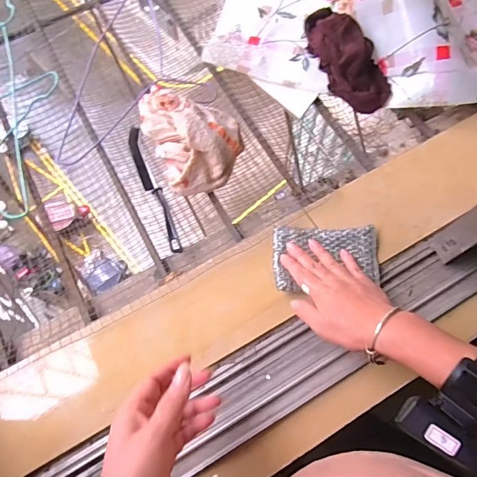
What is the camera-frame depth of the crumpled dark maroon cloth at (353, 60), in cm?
60.1
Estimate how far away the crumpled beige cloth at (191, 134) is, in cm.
55.5
